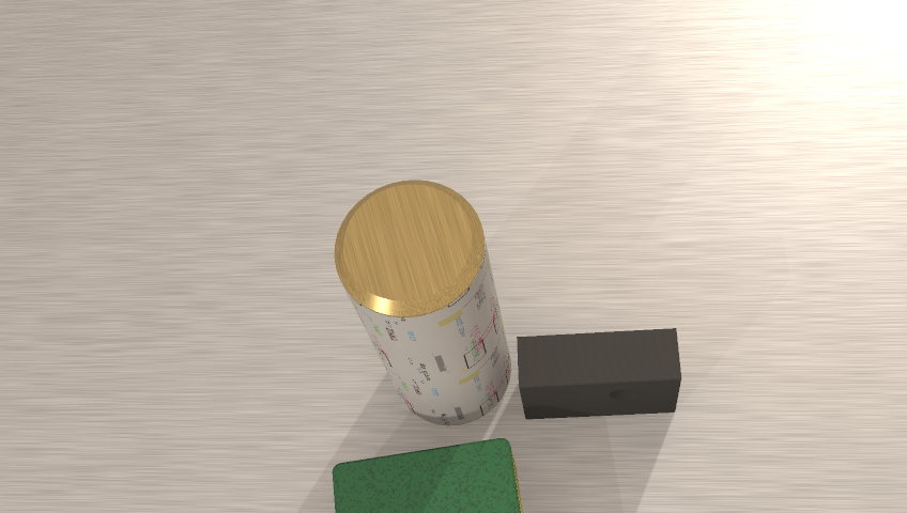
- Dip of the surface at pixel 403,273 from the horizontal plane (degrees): 0
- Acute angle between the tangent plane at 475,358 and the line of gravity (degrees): 0
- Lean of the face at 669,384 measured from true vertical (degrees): 2
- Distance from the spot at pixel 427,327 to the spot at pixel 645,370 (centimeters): 10.8
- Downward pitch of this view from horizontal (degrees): 64
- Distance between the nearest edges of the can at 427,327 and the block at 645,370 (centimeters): 0.5
